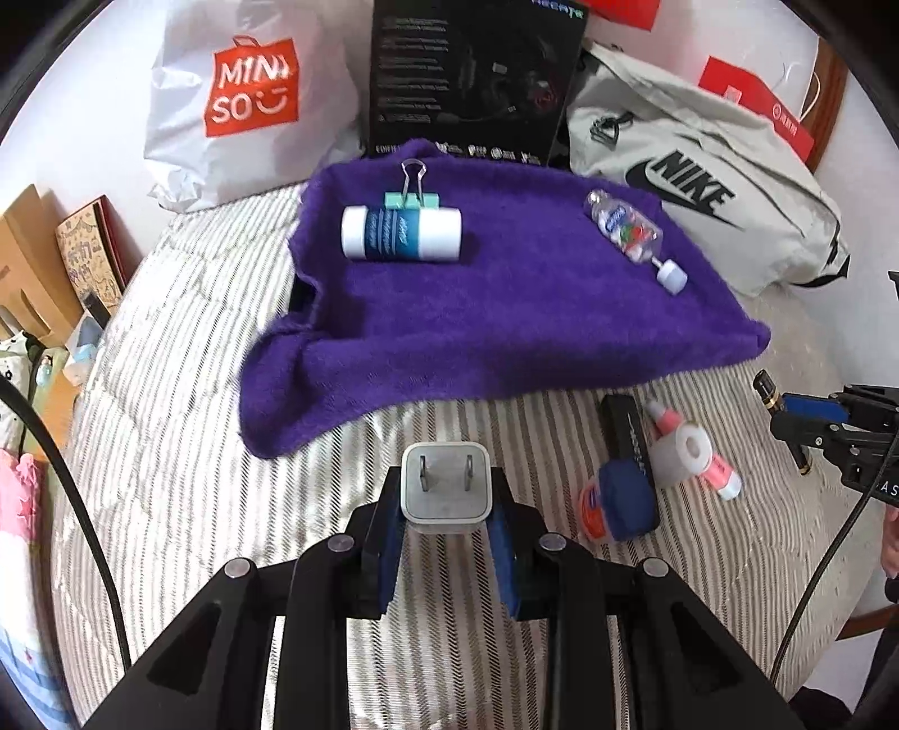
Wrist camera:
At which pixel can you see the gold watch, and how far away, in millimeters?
no gold watch visible

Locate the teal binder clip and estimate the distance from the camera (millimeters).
<409, 196>, 236 mm

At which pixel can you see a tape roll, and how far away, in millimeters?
<685, 452>, 142 mm

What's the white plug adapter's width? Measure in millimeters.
26

